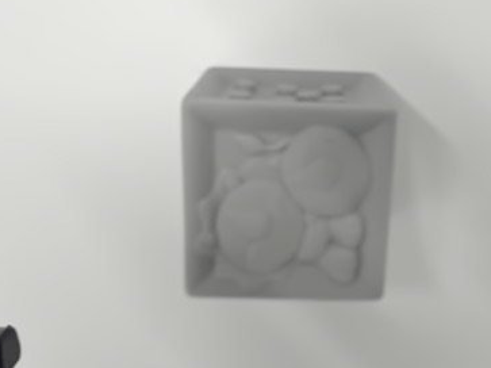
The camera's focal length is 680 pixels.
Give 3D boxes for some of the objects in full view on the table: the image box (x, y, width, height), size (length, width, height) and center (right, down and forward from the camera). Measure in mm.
- gray cube block: [183, 68, 213, 231]; [55, 54, 52]; [13, -3, 200] mm

